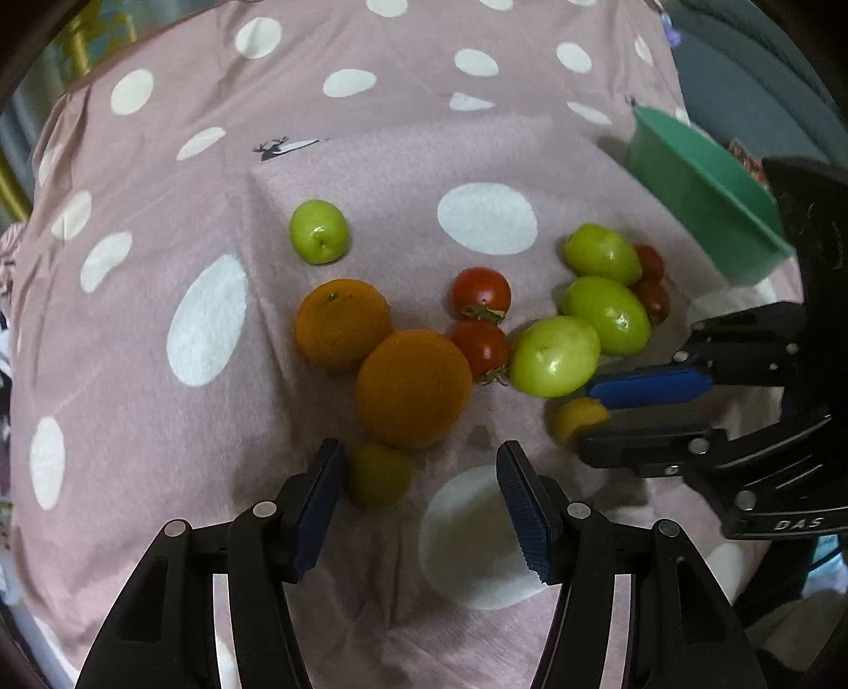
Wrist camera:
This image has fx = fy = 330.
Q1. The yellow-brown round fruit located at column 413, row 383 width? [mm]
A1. about 40 millimeters

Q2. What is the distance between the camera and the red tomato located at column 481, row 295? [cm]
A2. about 14.8 centimeters

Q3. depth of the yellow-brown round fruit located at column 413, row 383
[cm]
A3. about 11.2 centimeters

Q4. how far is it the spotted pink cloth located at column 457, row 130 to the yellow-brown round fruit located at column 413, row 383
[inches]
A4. about 8.6 inches

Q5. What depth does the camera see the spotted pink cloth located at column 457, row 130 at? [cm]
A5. about 21.2 centimeters

